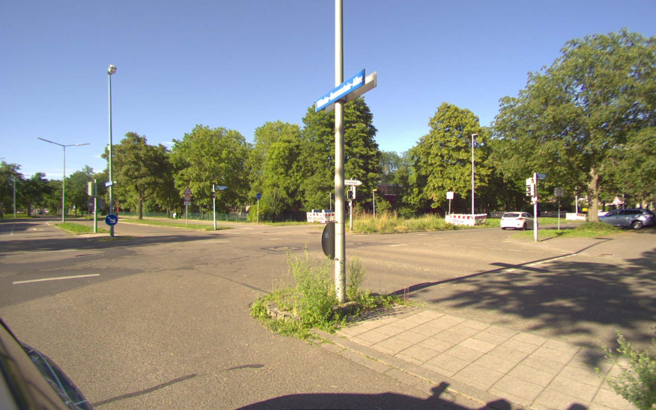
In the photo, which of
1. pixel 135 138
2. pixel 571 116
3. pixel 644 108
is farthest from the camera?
pixel 135 138

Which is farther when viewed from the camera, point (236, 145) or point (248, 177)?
point (248, 177)

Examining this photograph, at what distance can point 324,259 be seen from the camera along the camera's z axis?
34.1 ft

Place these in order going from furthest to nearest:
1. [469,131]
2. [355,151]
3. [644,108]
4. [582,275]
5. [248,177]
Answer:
[248,177], [469,131], [355,151], [644,108], [582,275]

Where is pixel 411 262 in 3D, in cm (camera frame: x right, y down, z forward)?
(256, 166, 987)

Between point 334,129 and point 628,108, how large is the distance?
21865mm

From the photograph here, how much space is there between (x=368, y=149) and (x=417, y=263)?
119 ft

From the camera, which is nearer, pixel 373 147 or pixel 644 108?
pixel 644 108

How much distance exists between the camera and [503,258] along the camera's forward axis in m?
11.2

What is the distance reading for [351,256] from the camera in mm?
11086

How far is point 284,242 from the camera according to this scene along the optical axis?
58.5ft

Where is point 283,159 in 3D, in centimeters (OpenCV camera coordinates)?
(-543, -598, 4690)

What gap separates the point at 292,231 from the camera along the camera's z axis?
2705 cm

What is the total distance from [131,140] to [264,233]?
32046 millimetres

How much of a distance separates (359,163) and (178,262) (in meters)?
35.5

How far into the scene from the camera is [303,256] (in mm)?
11148

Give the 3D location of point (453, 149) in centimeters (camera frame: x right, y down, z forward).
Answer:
(2022, -819, 5283)

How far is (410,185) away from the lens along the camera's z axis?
48.8m

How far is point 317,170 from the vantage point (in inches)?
1998

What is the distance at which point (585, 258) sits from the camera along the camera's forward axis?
38.2 ft

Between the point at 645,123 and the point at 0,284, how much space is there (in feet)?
90.1

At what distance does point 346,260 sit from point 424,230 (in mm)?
18137

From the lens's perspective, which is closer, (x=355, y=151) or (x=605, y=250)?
(x=605, y=250)
